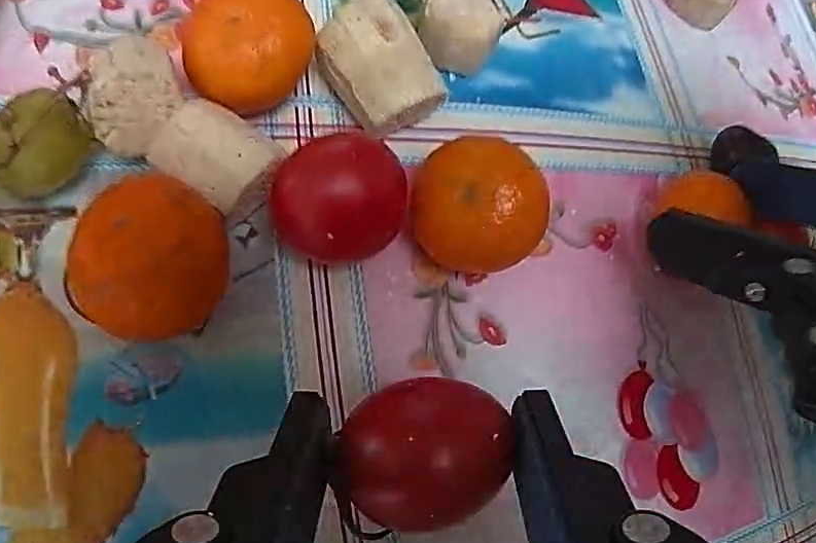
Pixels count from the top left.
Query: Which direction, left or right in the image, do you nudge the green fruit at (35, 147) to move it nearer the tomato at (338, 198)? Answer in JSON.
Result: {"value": "right"}
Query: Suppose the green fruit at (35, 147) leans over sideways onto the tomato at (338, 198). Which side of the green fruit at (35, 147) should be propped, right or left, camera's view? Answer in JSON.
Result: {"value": "right"}
